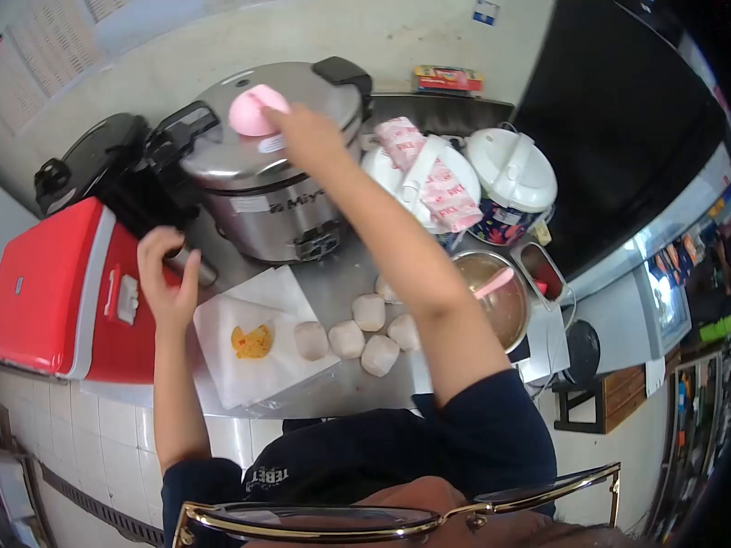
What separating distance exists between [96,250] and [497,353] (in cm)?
57.9

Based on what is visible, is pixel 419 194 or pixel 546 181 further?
pixel 546 181

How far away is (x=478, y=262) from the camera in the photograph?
2.049 feet

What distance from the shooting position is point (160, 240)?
9.25 inches

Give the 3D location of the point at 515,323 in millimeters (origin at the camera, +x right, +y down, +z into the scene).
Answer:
(362, 115, 602)

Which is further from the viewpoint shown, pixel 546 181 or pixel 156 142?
pixel 546 181

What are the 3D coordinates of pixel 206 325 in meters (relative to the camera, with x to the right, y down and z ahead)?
(-0.381, 0.126, 0.596)

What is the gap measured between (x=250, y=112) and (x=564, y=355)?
88.7 centimetres

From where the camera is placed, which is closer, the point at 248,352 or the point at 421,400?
the point at 421,400

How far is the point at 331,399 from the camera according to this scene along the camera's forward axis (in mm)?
561

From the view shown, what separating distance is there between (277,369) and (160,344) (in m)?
0.335

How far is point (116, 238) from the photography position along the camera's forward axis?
1.174 ft

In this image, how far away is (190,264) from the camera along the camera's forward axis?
268mm

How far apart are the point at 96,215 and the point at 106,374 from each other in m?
0.270

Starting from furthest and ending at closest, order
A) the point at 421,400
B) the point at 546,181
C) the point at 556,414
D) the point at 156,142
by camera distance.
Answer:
the point at 556,414
the point at 546,181
the point at 156,142
the point at 421,400

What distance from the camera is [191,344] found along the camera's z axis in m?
0.584

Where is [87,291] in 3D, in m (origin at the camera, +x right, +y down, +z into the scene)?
(-0.422, 0.026, 0.274)

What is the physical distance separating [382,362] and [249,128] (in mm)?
495

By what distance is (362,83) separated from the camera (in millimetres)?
451

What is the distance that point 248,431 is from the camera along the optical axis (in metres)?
1.181

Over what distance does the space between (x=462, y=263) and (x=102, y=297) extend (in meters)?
0.738

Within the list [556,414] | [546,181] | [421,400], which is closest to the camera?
[421,400]

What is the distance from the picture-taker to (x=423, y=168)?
49.1cm
